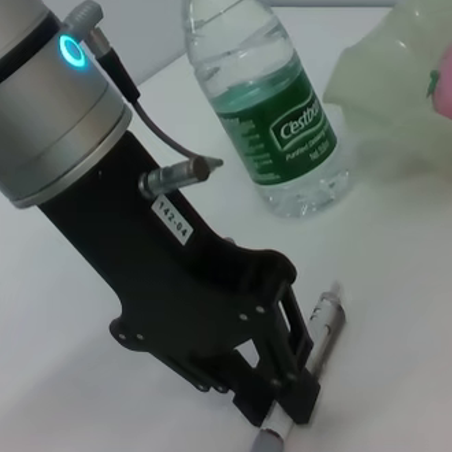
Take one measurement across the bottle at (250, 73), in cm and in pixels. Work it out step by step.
Real size ≈ 5.8 cm
Edges: (207, 95), (295, 51)
Size in pixels = √((295 − 207)² + (95 − 51)²) = 98 px
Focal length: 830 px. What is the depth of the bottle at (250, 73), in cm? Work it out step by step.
Depth = focal length × real size ÷ size in pixels = 830 × 5.8 ÷ 98 = 49.1 cm
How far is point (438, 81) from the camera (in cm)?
47.0
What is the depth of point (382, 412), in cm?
35.0
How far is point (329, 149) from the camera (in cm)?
49.8
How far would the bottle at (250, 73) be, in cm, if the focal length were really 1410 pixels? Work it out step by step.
Depth = focal length × real size ÷ size in pixels = 1410 × 5.8 ÷ 98 = 83.4 cm
